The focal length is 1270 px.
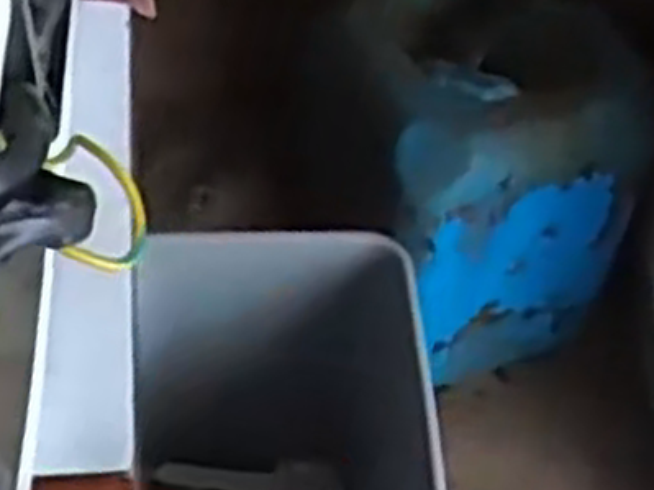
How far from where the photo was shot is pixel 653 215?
1.29 meters

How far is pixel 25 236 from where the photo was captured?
369 millimetres

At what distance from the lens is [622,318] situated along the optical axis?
52.31 inches

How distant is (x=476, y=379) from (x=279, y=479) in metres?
0.29

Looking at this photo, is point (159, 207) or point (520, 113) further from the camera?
point (159, 207)

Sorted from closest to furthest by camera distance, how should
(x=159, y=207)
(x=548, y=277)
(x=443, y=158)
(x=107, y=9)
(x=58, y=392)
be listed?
(x=58, y=392) < (x=107, y=9) < (x=443, y=158) < (x=548, y=277) < (x=159, y=207)

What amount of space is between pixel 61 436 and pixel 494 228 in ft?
2.40

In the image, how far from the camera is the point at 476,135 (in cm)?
107.9

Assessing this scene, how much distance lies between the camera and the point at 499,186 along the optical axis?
109.4 centimetres

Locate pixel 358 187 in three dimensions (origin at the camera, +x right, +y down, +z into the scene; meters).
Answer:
(0.030, -0.056, 1.258)

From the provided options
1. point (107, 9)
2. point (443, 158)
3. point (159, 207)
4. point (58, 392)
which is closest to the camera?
point (58, 392)

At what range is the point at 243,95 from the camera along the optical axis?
1386 millimetres

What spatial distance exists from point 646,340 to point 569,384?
0.09m

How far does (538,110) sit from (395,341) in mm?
274

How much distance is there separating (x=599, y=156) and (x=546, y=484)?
0.37 metres

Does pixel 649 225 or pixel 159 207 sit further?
pixel 159 207

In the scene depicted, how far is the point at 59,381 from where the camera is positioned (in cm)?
45.6

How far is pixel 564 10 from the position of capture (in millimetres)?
1154

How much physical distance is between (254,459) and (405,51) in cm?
40.0

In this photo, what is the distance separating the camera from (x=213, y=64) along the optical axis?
56.50 inches

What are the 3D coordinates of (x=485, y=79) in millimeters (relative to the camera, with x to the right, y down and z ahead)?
(137, -142, 1107)

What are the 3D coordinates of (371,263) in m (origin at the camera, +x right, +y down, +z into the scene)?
(0.033, 0.014, 0.957)

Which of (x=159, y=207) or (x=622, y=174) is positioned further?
(x=159, y=207)
